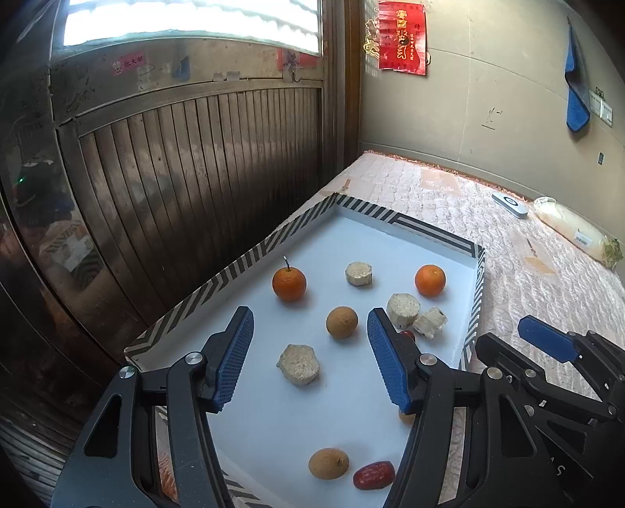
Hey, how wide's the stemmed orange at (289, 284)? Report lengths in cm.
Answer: 3.5
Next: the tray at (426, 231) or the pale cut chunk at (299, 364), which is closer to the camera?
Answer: pale cut chunk
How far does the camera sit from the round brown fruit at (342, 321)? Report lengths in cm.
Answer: 18.9
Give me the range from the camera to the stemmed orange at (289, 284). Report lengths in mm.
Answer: 216
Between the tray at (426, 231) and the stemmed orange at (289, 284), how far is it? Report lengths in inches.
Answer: 7.5
